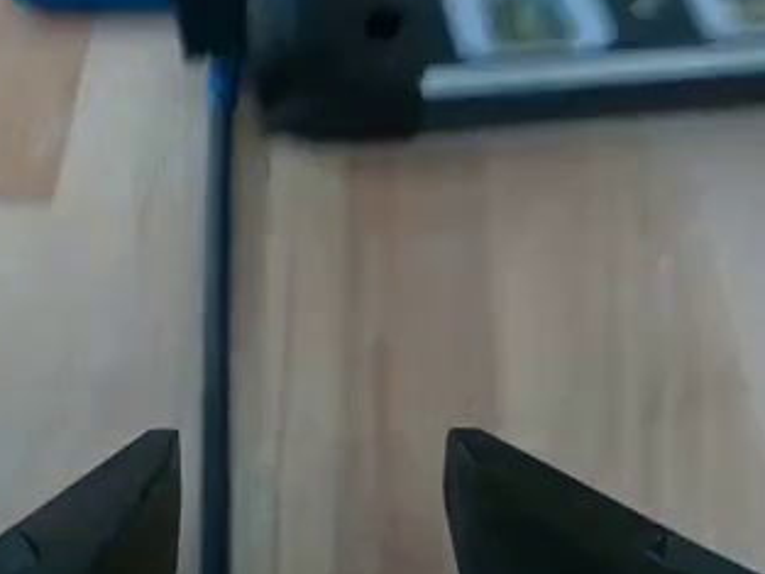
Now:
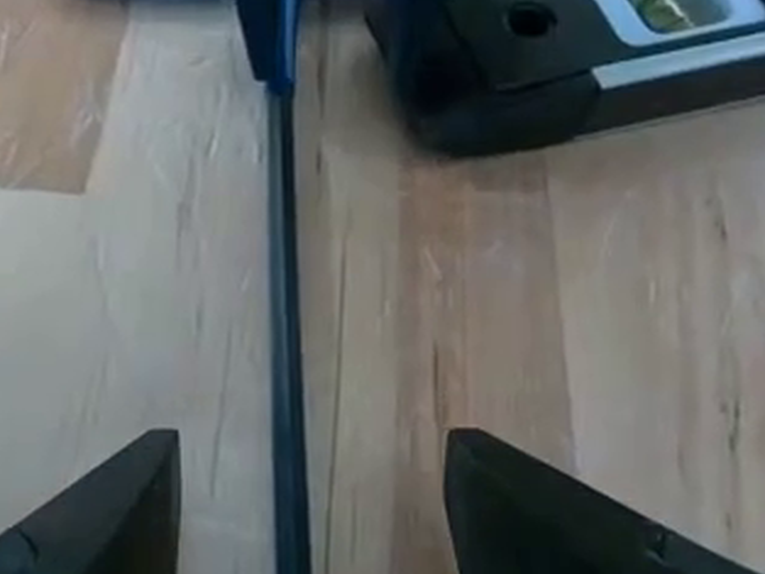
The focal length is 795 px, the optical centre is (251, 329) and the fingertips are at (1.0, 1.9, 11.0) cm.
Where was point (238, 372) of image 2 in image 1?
[195, 368]
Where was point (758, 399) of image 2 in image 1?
[678, 375]
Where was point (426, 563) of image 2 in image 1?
[369, 541]
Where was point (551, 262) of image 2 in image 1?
[482, 253]
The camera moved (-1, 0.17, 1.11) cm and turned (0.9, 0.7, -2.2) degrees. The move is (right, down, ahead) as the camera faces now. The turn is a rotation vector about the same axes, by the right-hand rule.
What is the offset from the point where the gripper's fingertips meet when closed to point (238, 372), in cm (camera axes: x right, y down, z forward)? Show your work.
Same point in image 1: (195, 368)
Lens distortion: small
With the camera's turn undone = (195, 368) rotated by (-0.9, -0.7, 2.2) degrees = (183, 378)
Disparity in x = 183 - 238 = -55 px
Pixels from centre = 183 - 251 = -68 px
Depth = (focal length * move right - pixels from centre * move ahead) / disparity = (795 * (-1) - (-68) * 1.11) / (-55) = (-795 - (-75.48)) / (-55) = -719.52 / (-55) = 13.1 cm
Right of the camera = (x - centre x) * depth / focal length = (238 - 251) * 13.1 / 795 = -0.2 cm
Down from the camera = (y - centre y) * depth / focal length = (372 - 329) * 13.1 / 795 = 0.7 cm
Offset = (right, down, depth) - fingertips = (-0.2, 0.7, 13.1) - (1.0, 1.9, 11.0) = (-1.2, -1.2, 2.1) cm
Is that point where the fingertips would close? no
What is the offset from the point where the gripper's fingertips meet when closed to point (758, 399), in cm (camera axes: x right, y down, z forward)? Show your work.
Same point in image 1: (678, 375)
Lens distortion: small
With the camera's turn undone = (678, 375) rotated by (-0.9, -0.7, 2.2) degrees = (664, 403)
Disparity in x = 664 - 758 = -94 px
Pixels from centre = 664 - 251 = 413 px
Depth = (focal length * move right - pixels from centre * move ahead) / disparity = (795 * (-1) - 413 * 1.11) / (-94) = (-795 - 458.43) / (-94) = -1253.43 / (-94) = 13.3 cm
Right of the camera = (x - centre x) * depth / focal length = (758 - 251) * 13.3 / 795 = 8.5 cm
Down from the camera = (y - centre y) * depth / focal length = (399 - 329) * 13.3 / 795 = 1.2 cm
Offset = (right, down, depth) - fingertips = (8.5, 1.2, 13.3) - (1.0, 1.9, 11.0) = (7.5, -0.7, 2.3) cm
Is that point where the fingertips would close? no
